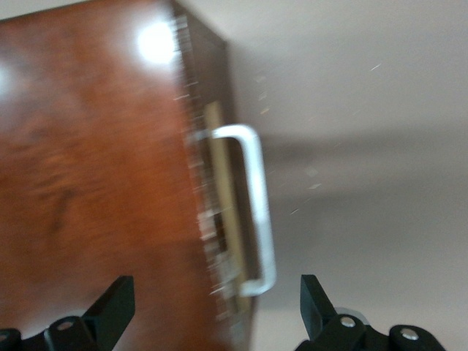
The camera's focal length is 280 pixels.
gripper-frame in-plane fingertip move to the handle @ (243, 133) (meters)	right: 0.016, then up: 0.093
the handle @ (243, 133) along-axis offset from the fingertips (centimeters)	7.4
